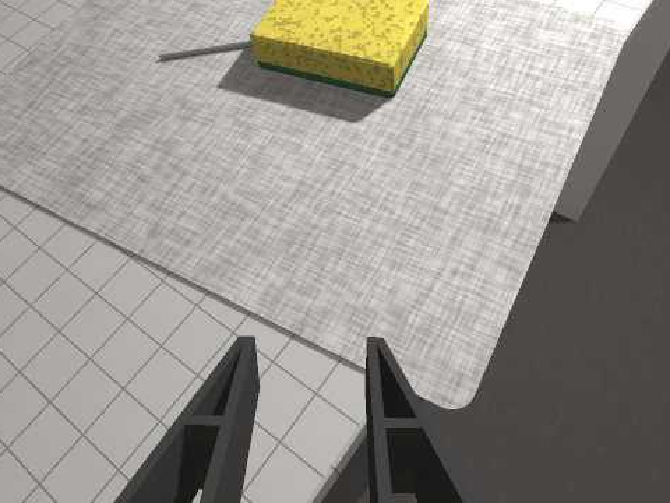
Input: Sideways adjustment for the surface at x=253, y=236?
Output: Best guess: 4.9 cm to the left.
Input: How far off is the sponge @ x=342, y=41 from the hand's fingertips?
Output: Distance is 30.6 cm.
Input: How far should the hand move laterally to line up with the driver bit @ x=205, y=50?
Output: 10.5 cm to the left, approximately.
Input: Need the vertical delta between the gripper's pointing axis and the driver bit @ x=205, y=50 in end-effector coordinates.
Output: It's 0.8 cm up.
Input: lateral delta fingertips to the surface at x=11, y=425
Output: My estimate is 17.8 cm to the left.
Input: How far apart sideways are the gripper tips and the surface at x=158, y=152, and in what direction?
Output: 12.7 cm to the left, more or less.
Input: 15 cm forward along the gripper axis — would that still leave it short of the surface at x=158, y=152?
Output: yes
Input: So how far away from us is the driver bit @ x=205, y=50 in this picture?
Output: It's 42.7 cm away.
